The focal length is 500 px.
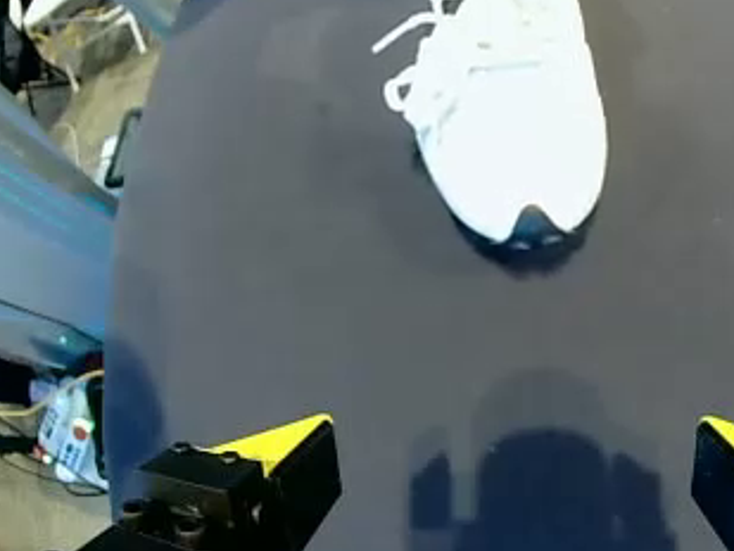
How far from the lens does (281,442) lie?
0.111 metres

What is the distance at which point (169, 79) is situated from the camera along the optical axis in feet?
1.341

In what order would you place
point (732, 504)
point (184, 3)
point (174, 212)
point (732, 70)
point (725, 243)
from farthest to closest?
point (184, 3)
point (174, 212)
point (732, 70)
point (725, 243)
point (732, 504)

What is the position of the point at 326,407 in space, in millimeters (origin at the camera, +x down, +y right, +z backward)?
(73, -25, -277)

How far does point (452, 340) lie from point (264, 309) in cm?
11.8

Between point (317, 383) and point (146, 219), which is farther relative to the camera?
point (146, 219)

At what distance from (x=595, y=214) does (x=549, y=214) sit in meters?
0.061

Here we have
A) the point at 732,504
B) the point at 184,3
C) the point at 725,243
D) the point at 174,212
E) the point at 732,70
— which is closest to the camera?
the point at 732,504

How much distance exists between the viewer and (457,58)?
0.221m

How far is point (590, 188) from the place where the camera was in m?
0.211

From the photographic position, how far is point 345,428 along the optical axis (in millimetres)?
270

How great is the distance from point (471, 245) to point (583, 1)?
20.2 cm

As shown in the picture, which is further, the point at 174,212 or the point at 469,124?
the point at 174,212

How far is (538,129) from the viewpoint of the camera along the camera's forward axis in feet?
0.690

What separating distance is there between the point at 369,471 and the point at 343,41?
0.294 m

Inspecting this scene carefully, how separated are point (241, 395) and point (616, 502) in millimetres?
221

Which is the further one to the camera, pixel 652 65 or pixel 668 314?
pixel 652 65

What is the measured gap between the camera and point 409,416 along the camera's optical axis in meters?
0.260

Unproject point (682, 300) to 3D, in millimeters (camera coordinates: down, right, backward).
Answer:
(15, 163, -224)

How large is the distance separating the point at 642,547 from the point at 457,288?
17.3 centimetres

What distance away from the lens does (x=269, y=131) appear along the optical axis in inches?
13.60

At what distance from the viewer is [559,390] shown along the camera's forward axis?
0.775ft

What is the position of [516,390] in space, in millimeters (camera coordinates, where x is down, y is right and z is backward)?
(60, 74, -244)
